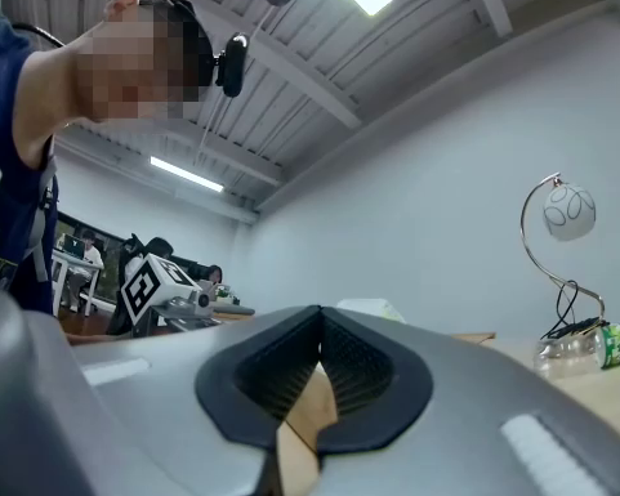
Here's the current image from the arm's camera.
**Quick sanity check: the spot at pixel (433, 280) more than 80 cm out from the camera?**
yes

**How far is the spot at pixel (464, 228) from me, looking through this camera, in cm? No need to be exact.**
103 cm

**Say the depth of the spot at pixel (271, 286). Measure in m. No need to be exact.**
2.79 m

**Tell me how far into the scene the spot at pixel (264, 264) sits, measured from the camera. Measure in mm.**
3075 mm

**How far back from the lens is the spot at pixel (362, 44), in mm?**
1163 mm

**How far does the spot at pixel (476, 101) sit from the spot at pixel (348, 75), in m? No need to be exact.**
1.28 m

